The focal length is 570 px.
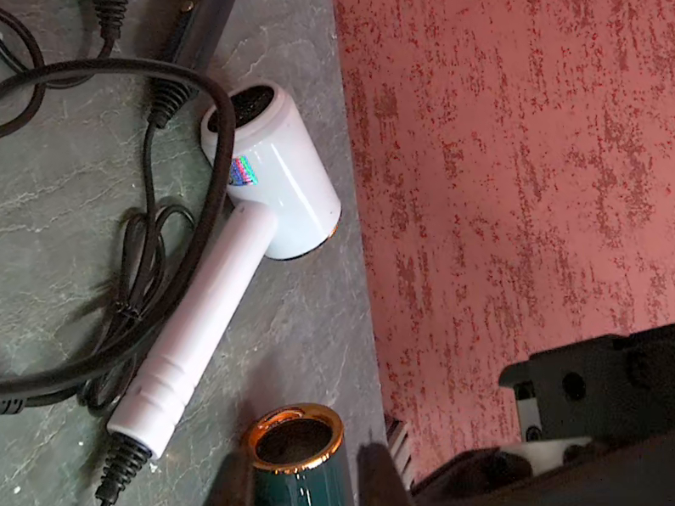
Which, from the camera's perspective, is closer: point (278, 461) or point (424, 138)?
point (278, 461)

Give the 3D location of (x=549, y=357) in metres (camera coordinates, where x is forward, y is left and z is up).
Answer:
(0.176, -0.061, -0.026)

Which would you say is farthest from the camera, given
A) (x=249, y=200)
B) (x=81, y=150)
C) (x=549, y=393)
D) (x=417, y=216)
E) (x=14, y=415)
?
(x=417, y=216)

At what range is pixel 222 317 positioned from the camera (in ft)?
1.21

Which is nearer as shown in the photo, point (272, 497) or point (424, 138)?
point (272, 497)

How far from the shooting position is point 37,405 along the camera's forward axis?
0.899ft

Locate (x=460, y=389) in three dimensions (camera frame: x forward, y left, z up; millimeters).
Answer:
(766, -152, -152)

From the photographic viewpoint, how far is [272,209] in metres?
0.41

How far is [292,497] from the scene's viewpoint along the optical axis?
1.375 feet

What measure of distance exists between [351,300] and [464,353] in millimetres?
185

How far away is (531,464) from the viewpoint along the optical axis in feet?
0.49

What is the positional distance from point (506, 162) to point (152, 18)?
1.494ft

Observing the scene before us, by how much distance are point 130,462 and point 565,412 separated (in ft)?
0.77

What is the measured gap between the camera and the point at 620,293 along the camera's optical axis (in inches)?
26.30

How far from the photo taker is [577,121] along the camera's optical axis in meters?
0.64

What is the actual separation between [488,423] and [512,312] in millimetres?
137

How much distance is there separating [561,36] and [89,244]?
544mm

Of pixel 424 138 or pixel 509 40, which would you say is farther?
pixel 424 138

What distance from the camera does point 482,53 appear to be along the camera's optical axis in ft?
2.17

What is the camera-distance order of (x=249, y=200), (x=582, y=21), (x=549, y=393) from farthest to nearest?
(x=582, y=21) > (x=249, y=200) > (x=549, y=393)

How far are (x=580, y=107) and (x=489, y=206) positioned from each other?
14.6 centimetres

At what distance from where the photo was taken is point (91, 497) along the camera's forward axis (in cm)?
32.2

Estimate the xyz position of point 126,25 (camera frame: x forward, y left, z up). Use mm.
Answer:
(340, 135, 136)
